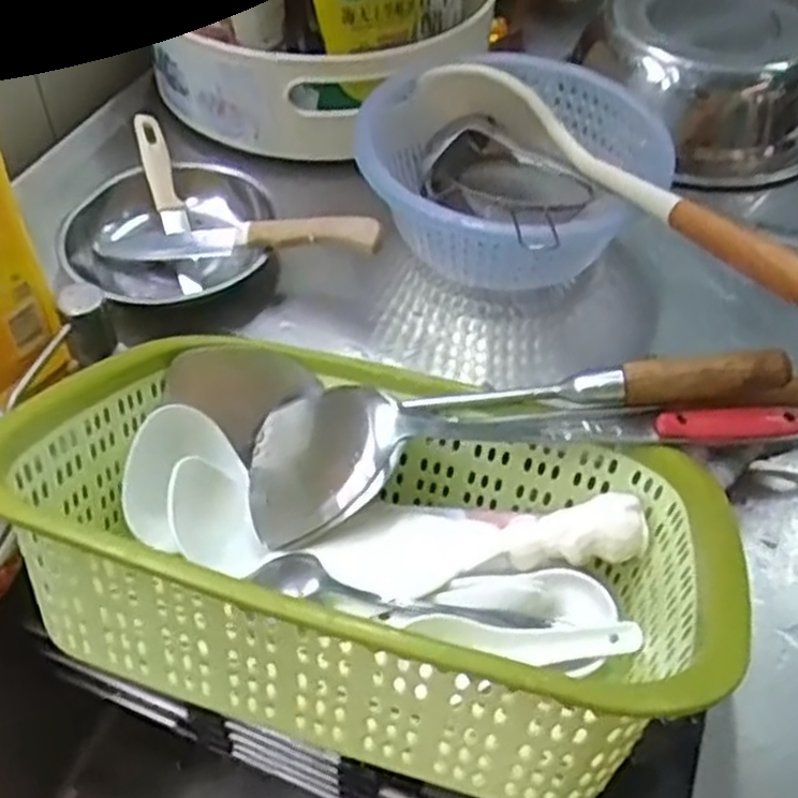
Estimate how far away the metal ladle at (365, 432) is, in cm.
49.7
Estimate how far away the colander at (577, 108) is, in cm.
61.9
